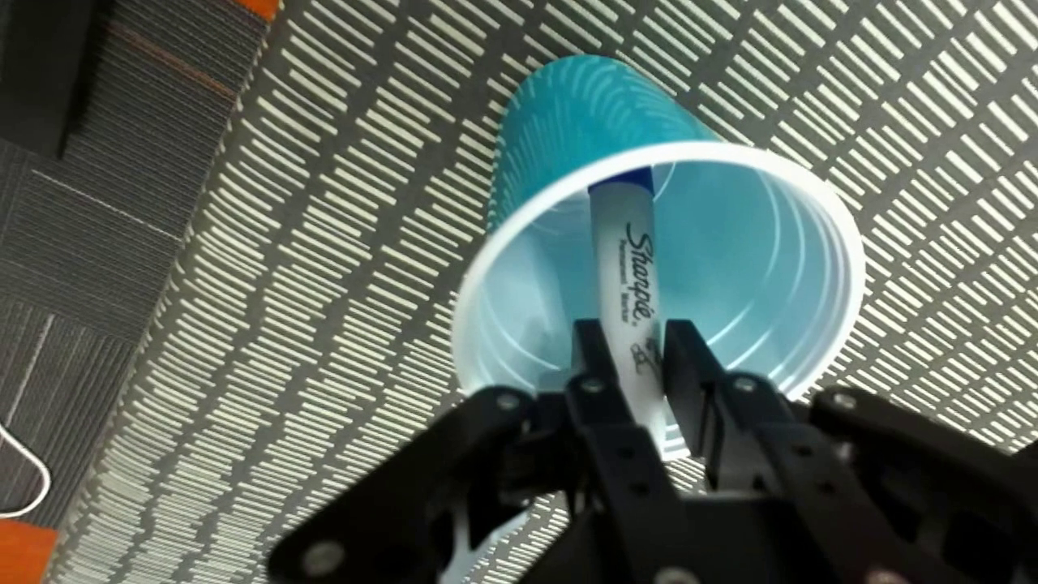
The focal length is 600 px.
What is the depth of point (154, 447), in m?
0.316
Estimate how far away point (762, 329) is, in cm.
18.1
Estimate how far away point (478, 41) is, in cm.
20.9
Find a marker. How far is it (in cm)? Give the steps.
Pixel: (624, 251)
Edges: (599, 316), (658, 311)
Span in the image = sqrt((658 - 599)^2 + (316 - 311)^2) = 59 px
True span ≈ 1.6 cm
Depth = focal length * true span / span in the image = 600 * 1.6 / 59 = 16.3 cm
